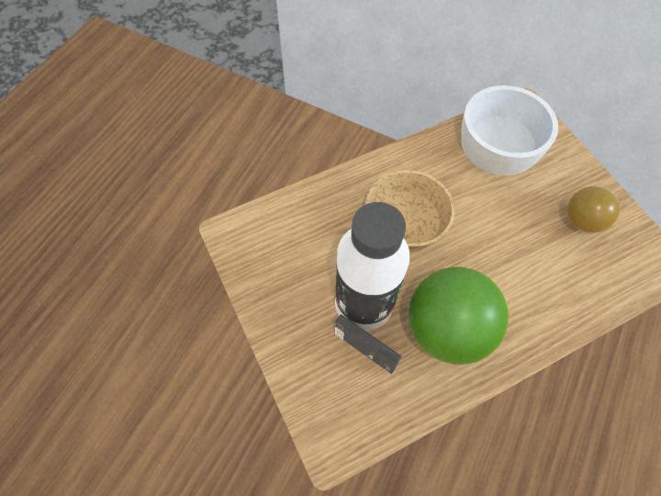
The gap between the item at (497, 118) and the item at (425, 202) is 5 cm.
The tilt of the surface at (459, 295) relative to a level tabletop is 10°.
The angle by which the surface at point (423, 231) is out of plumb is 90°.
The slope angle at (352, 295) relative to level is 90°.
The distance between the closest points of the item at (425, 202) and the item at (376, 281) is 2 cm.
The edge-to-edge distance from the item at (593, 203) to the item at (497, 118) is 4 cm.
